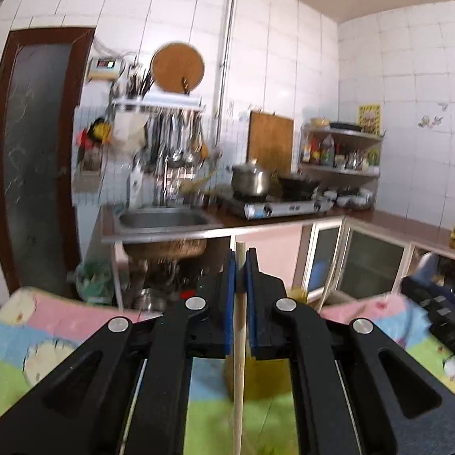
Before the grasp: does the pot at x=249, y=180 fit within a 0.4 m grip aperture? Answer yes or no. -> yes
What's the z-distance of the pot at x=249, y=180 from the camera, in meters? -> 1.44
